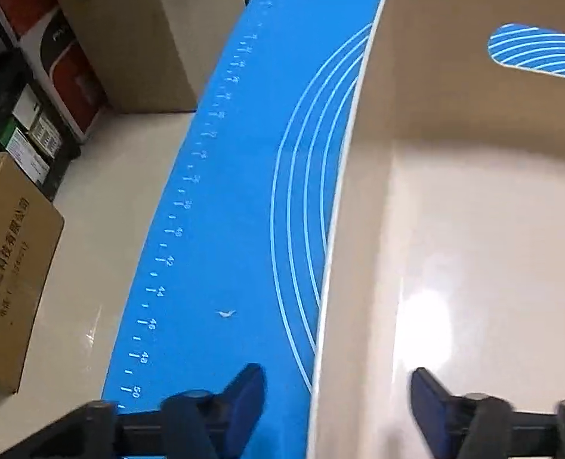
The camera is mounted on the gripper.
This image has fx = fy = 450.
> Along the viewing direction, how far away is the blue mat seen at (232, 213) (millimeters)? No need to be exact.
273 mm
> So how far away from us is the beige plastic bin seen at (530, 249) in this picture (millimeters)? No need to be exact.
231 mm
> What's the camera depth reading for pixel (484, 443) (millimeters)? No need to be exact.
70 mm
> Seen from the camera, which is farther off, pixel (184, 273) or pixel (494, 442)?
pixel (184, 273)
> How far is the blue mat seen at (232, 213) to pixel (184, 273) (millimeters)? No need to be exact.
47 mm
